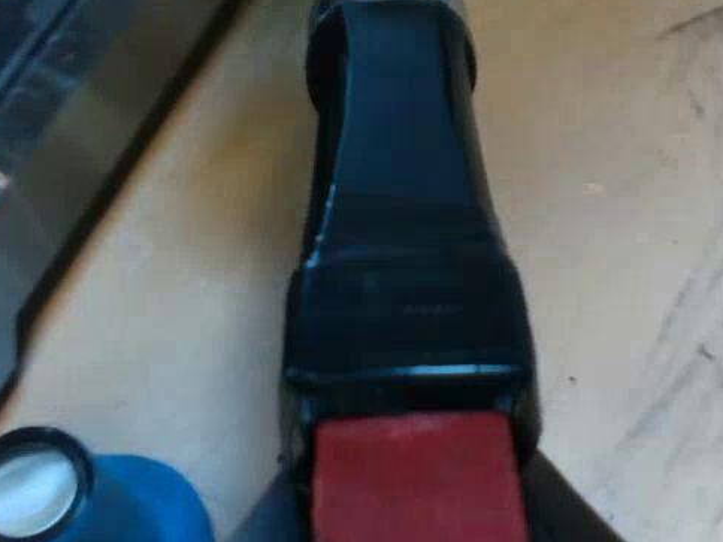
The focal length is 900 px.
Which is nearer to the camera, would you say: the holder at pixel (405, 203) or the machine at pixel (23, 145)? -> holder
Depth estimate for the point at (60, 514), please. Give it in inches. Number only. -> 6
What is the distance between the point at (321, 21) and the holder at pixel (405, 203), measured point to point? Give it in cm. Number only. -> 5
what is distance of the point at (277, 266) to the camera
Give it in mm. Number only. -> 268
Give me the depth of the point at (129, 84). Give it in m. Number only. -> 0.25
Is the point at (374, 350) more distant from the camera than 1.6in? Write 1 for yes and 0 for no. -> 1
